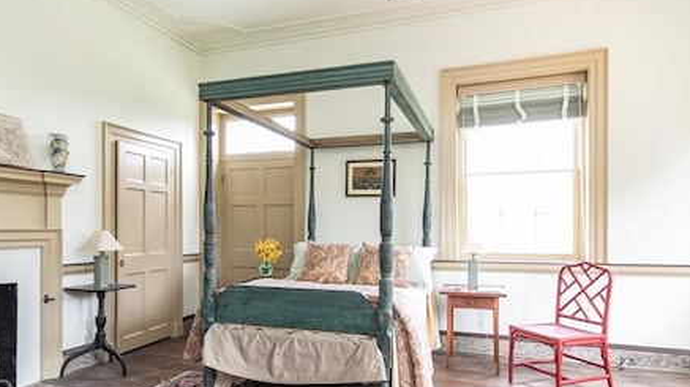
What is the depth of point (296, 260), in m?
4.361
